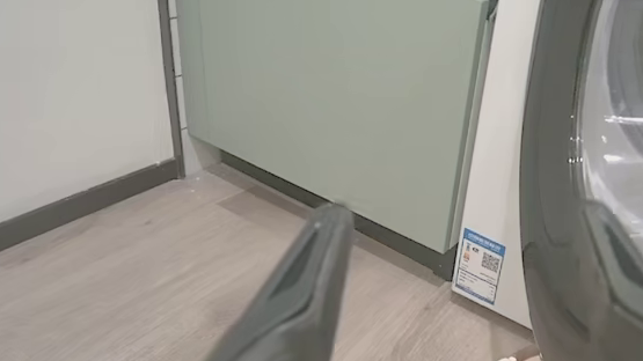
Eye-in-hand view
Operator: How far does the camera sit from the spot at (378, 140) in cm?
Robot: 82.7 cm
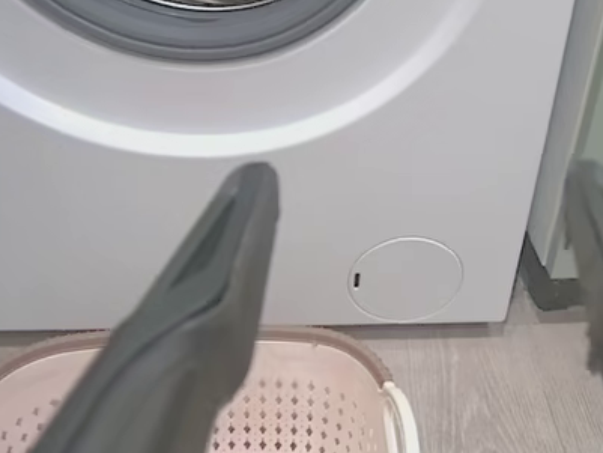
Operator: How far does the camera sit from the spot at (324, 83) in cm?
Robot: 60.4 cm
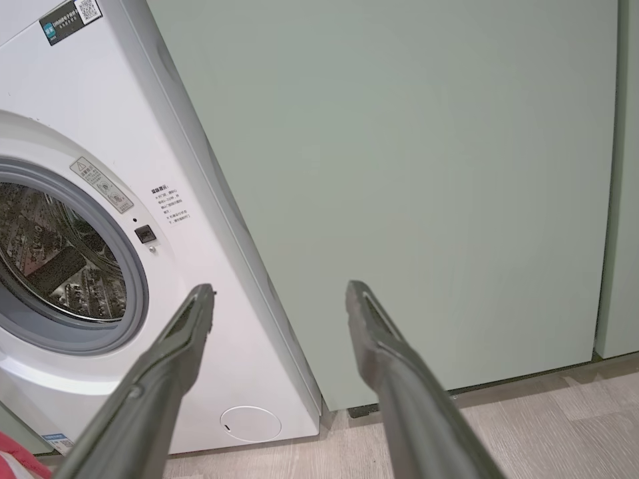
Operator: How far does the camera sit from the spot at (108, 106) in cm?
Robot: 31.1 cm
